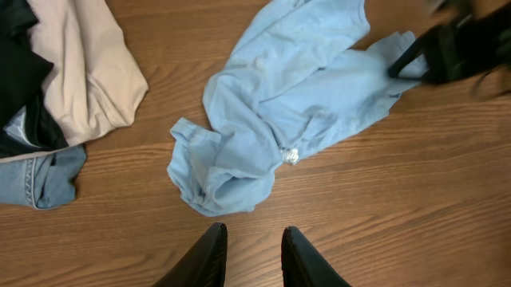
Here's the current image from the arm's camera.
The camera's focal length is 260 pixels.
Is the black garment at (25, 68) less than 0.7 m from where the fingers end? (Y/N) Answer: Y
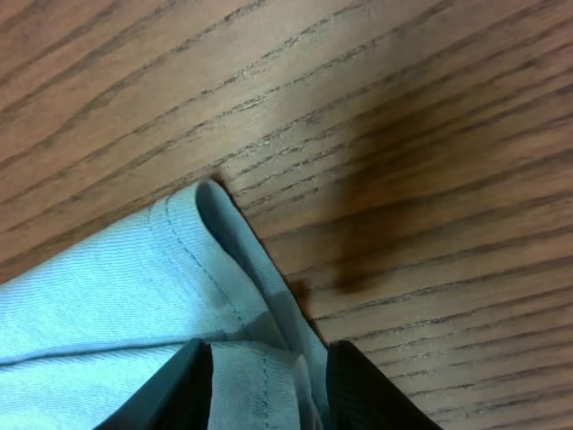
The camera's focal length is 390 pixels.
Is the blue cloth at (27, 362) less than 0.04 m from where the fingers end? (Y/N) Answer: N
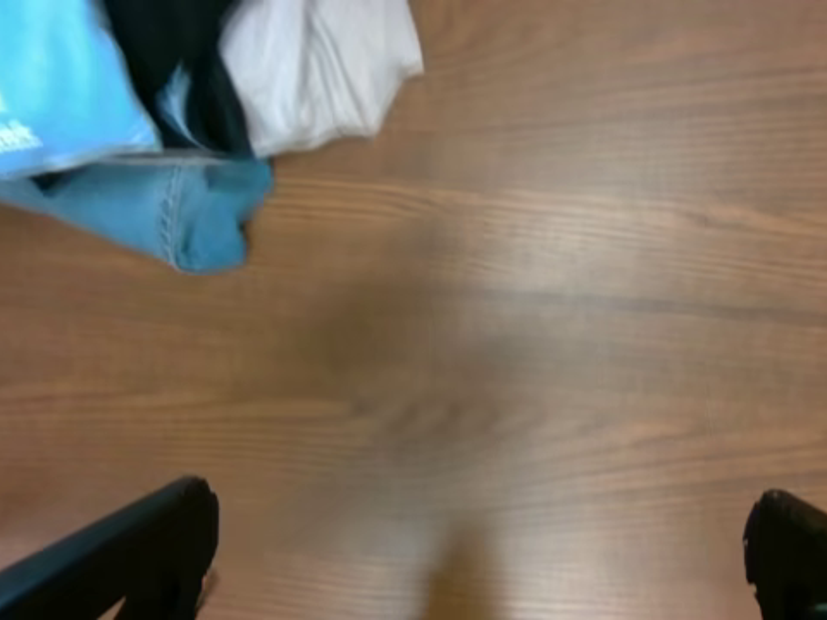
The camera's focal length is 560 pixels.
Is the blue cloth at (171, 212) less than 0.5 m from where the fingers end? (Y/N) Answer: Y
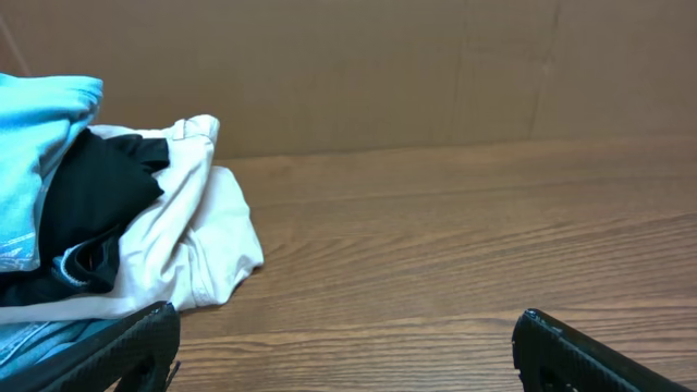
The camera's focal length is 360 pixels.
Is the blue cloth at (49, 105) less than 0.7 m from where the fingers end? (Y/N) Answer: Y
